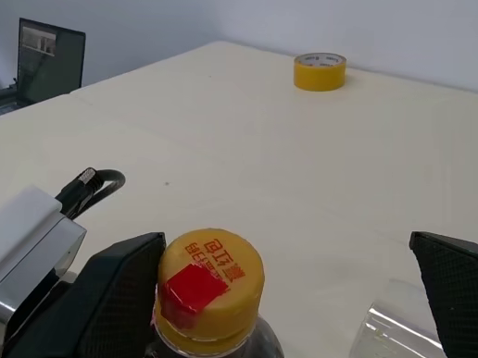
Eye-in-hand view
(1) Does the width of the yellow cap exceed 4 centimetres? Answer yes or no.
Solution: No
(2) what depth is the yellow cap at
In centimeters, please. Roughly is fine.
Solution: Relative to the camera, the yellow cap sits at a depth of 9 centimetres.
